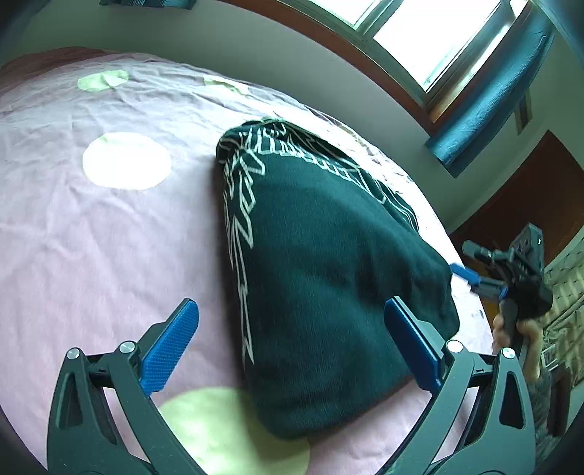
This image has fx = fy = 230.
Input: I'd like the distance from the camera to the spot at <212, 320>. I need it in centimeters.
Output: 14.5
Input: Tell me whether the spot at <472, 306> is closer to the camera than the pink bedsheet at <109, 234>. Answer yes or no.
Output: no
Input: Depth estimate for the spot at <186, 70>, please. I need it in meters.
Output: 0.352
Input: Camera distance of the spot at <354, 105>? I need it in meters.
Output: 0.715
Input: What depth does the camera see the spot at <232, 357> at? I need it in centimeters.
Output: 13.5
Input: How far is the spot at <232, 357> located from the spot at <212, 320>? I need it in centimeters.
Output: 3.0
